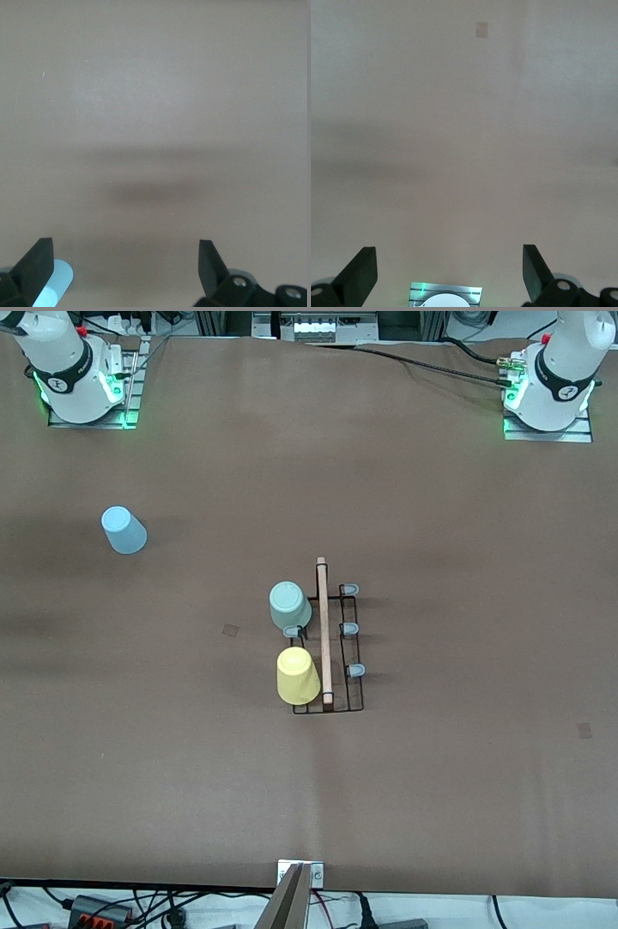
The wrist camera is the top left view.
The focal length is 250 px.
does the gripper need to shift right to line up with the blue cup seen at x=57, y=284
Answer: Nope
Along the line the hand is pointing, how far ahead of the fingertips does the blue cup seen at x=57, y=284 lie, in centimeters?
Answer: 30.8
